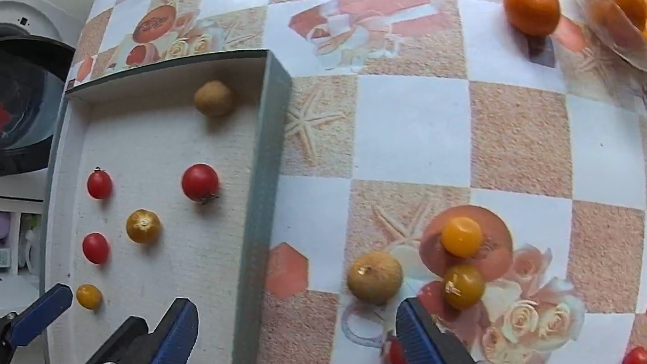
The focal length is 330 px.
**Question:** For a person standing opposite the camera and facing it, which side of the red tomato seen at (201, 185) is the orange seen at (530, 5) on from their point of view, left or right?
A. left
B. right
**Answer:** A.

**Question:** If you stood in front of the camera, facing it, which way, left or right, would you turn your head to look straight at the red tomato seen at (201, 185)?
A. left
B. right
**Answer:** B.

